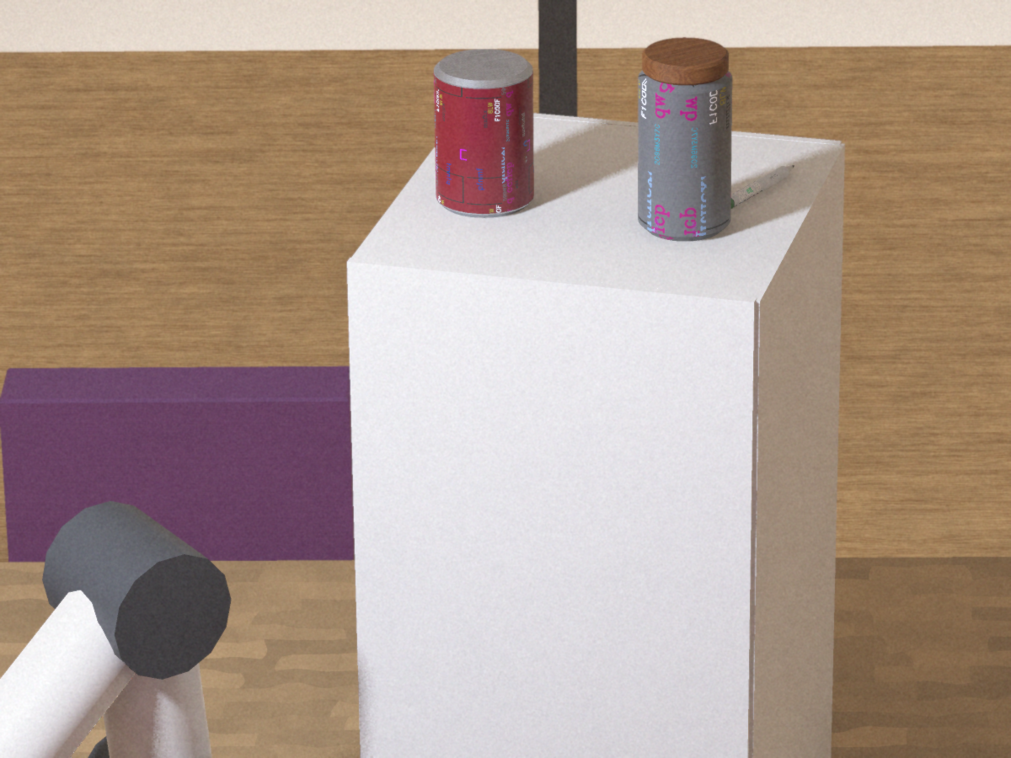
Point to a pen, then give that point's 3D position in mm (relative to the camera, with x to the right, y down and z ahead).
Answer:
(760, 184), at (192, -147, 3478)

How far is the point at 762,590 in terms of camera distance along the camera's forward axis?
3.424m

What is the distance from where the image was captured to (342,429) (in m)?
5.879

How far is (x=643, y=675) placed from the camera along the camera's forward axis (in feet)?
11.319

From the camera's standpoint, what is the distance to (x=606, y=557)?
3416mm

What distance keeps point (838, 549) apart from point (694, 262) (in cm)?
266.4

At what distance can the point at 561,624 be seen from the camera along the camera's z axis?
3.450m

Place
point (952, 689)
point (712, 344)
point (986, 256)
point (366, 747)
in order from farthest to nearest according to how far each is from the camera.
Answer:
point (986, 256), point (952, 689), point (366, 747), point (712, 344)

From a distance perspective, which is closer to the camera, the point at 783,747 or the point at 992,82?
the point at 783,747

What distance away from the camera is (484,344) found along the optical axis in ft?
11.056

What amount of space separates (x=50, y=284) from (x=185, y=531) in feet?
3.143

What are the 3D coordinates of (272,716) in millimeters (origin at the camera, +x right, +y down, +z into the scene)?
(-196, 284, 3879)

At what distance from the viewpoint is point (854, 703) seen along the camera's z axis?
153.11 inches

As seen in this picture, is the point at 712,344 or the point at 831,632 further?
the point at 831,632

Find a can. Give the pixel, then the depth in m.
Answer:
(484,133), 3.412 m

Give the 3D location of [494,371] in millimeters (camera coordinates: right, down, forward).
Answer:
(-8, -5, 3377)

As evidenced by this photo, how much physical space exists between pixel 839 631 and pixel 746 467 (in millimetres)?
680

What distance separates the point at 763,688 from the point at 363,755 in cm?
31.8

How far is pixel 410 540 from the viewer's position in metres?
3.455
